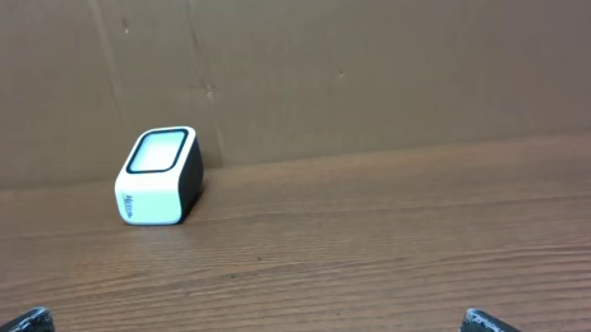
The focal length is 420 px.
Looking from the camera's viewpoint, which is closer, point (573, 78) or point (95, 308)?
point (95, 308)

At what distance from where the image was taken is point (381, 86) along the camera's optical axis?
59.6cm

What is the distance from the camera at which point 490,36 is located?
0.56 m

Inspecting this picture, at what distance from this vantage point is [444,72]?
22.97 inches

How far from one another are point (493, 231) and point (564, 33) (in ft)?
0.99

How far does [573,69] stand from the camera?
22.58 inches

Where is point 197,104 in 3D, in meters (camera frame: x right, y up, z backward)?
(-0.150, 0.094, -0.622)

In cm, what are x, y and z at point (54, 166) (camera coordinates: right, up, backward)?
(-42.0, -0.1, -68.0)

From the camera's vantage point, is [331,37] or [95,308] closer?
[95,308]

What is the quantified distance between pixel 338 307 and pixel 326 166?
28.2cm

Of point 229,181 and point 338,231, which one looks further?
point 229,181

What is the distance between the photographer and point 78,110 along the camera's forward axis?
2.088ft

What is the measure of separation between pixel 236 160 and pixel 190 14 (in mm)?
225

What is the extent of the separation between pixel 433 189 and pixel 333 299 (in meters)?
0.21

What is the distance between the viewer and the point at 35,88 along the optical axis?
0.63m

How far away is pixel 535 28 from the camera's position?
55.6 centimetres

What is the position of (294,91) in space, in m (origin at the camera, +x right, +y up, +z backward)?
(-0.003, 0.107, -0.605)

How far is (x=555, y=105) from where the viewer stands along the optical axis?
59.2cm

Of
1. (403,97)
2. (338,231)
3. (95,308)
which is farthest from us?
(403,97)

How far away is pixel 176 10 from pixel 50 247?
0.36 meters

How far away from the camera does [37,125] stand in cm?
65.1

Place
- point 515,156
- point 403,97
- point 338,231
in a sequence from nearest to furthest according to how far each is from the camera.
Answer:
point 338,231 → point 515,156 → point 403,97

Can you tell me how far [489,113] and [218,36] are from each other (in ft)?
1.28
